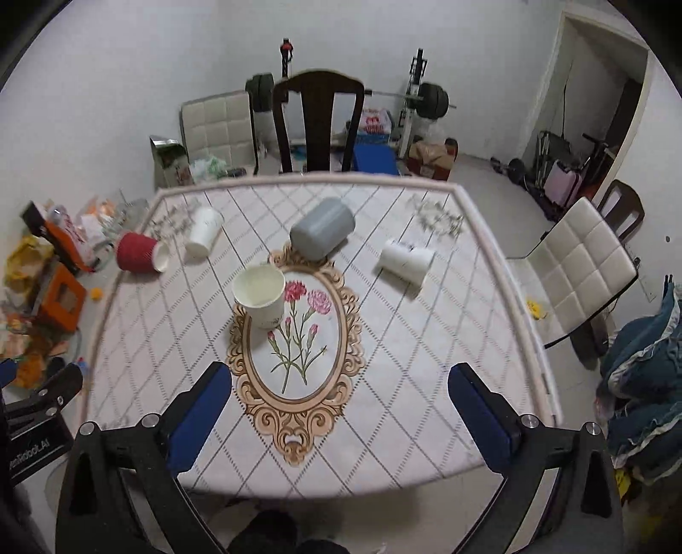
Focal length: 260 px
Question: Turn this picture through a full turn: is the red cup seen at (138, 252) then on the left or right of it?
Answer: left

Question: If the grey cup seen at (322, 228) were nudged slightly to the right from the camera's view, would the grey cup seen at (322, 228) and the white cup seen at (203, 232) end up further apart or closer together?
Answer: further apart

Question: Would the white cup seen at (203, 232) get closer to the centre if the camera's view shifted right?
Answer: no

